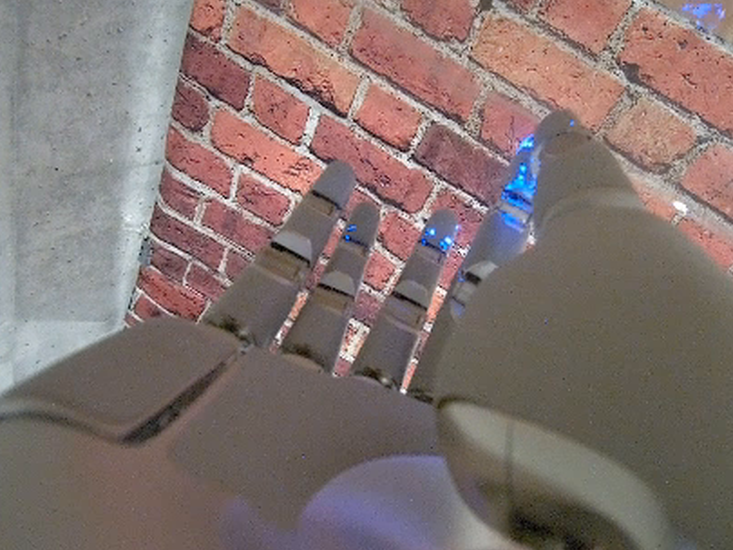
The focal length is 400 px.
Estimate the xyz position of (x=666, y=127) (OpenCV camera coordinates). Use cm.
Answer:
(35.4, -16.0, 44.6)

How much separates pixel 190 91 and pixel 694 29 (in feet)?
2.143

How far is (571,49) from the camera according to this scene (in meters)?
0.454

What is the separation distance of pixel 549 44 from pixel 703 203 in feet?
0.851

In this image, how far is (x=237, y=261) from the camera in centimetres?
73.2

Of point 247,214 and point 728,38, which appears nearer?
point 728,38

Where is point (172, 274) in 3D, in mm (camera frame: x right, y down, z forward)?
(-360, -1, 793)

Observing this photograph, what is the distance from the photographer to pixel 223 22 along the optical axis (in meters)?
0.576

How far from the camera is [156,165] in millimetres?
716

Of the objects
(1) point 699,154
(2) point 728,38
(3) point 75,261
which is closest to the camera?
(2) point 728,38

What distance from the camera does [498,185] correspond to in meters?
0.534

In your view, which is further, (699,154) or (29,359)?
(29,359)

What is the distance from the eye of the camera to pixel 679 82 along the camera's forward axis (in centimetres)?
42.8

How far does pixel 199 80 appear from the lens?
2.033 feet

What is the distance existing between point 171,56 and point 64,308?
43.5 centimetres

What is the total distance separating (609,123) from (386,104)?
0.923ft

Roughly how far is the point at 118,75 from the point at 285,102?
24.1 centimetres

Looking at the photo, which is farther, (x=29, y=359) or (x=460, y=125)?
(x=29, y=359)

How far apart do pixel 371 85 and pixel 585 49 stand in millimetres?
263

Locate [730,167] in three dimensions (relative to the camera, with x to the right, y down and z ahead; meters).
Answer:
(0.427, -0.117, 0.437)

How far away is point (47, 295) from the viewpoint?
2.283ft

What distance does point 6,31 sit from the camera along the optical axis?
46.8 cm

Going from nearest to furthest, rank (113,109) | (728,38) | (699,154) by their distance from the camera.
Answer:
1. (728,38)
2. (699,154)
3. (113,109)
